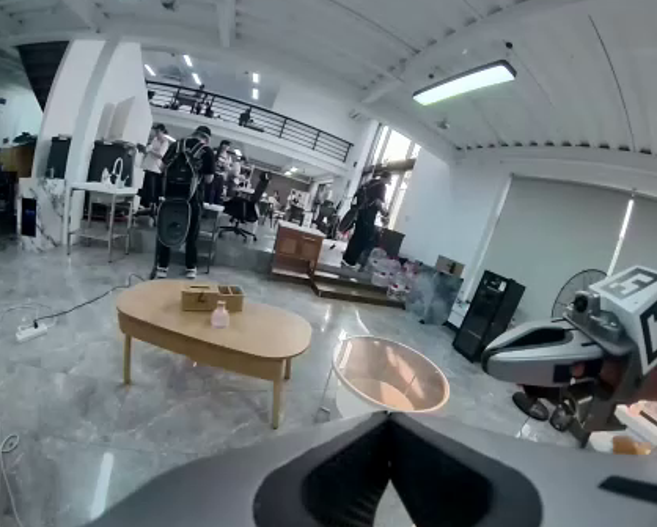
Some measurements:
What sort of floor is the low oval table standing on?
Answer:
A shiny grey marble-look floor
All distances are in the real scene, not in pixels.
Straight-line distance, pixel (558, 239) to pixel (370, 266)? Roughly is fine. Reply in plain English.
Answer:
approx 298cm
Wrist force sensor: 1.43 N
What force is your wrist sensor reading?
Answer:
My wrist sensor is reading 1.43 N.
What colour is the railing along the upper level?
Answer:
The railing along the upper level is black.
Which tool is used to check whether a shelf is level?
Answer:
A spirit level
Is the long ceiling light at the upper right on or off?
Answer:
The long ceiling light is on.
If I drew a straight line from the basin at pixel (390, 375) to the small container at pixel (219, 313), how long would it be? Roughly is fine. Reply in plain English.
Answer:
Estimated: 102cm.
